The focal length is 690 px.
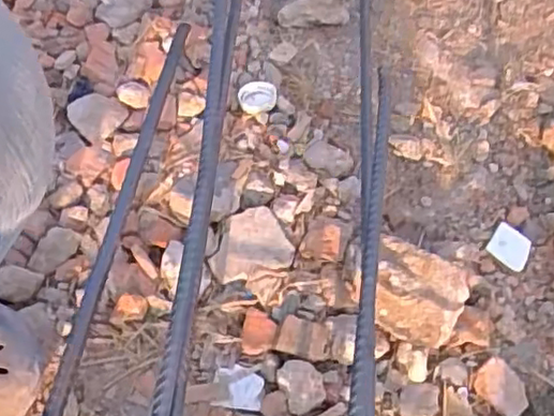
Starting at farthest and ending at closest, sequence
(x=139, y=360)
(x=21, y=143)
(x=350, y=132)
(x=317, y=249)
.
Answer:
(x=350, y=132)
(x=317, y=249)
(x=139, y=360)
(x=21, y=143)

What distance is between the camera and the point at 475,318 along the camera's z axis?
1.904ft

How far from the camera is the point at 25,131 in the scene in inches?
9.22

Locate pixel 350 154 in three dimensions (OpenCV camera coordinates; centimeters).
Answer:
(7.2, -5.2, 66.8)

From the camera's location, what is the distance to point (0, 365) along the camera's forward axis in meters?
0.489

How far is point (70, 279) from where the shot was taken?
588 mm

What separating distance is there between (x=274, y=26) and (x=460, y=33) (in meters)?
0.208

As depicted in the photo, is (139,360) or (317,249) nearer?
(139,360)

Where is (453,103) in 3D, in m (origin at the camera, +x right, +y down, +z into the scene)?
(0.181, -0.107, 0.703)

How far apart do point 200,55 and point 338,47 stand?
0.151 m

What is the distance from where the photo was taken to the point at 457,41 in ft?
2.468

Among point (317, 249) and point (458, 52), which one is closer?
point (317, 249)

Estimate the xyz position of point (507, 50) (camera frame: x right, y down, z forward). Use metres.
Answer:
(0.256, -0.174, 0.758)

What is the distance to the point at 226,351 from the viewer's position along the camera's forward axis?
0.568 meters

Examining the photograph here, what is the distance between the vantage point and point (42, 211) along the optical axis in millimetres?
615

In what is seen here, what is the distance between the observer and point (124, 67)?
0.694 m

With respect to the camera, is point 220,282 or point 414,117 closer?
point 220,282

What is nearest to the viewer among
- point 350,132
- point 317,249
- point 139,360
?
point 139,360

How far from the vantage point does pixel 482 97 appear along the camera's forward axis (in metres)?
0.705

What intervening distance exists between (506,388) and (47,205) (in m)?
0.416

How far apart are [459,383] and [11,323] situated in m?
0.348

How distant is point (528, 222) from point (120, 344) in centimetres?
37.7

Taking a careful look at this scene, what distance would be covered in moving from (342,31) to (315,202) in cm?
21.8
